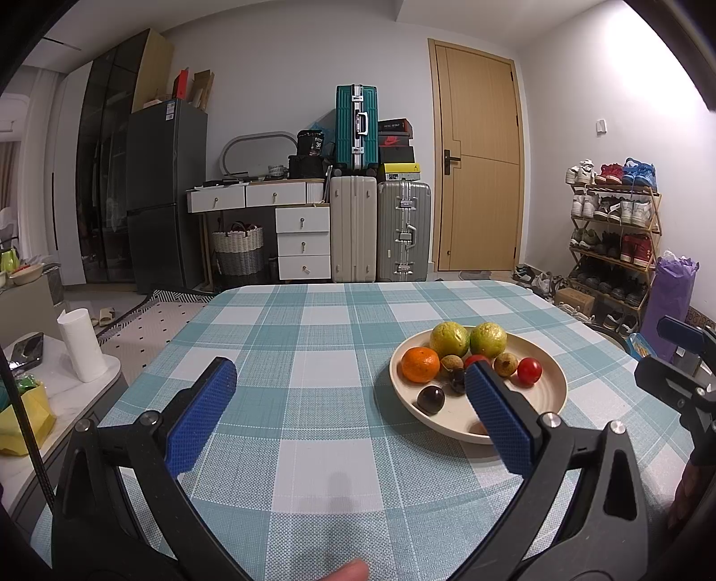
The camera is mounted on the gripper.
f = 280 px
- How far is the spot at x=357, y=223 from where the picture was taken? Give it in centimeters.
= 170.3
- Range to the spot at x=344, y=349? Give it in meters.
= 0.347
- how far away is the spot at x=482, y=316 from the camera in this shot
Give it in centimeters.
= 43.1
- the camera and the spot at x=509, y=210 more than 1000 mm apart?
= Yes.
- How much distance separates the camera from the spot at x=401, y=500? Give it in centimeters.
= 14.2
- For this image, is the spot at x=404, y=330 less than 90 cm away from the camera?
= Yes.
